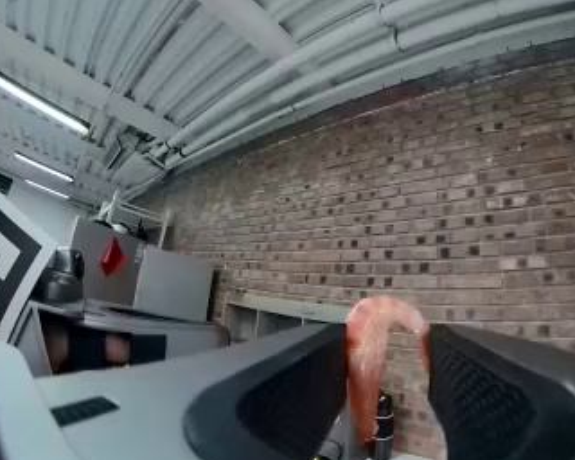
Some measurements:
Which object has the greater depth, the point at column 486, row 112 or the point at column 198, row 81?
point at column 198, row 81
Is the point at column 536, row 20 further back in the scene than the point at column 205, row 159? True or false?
false
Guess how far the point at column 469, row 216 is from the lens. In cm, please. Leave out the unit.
86.0
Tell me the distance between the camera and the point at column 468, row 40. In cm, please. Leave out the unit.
84.5
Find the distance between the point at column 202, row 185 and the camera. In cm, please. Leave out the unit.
276.2
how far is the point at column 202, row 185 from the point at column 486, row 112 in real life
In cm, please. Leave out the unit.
252.2
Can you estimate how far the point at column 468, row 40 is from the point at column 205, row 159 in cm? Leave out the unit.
264.0
